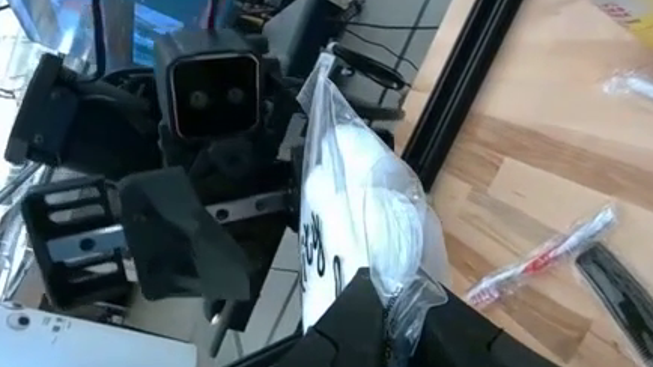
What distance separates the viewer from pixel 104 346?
166.86 inches

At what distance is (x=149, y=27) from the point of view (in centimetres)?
97.1

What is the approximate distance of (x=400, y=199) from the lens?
108 millimetres

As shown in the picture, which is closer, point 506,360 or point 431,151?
point 506,360

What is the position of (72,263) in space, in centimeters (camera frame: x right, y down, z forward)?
(-11.6, 3.7, 22.6)

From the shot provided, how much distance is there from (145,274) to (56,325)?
4657 mm

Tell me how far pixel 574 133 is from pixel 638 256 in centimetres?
13.8

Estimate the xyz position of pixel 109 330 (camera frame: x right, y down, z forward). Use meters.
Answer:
(-1.921, 1.302, 4.335)

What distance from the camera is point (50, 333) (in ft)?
13.453

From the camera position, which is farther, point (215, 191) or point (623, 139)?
point (623, 139)

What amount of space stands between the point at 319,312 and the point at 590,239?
33.1 centimetres

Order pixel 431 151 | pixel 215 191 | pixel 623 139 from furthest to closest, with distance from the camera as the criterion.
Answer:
1. pixel 431 151
2. pixel 623 139
3. pixel 215 191

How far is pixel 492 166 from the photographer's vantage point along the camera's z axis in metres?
0.523

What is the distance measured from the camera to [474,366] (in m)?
0.062

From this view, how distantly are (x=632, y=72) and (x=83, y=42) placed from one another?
45.15 inches

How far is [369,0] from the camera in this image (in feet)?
12.307

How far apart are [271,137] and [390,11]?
3.281 meters

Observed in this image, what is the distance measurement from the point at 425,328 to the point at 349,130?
69mm

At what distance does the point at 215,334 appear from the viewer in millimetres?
1020

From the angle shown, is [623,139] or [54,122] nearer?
[54,122]

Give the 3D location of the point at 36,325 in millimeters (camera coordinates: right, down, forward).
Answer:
(-2401, 1183, 4079)

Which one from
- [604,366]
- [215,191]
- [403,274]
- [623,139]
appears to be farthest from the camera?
[623,139]

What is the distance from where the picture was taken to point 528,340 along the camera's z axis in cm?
40.0
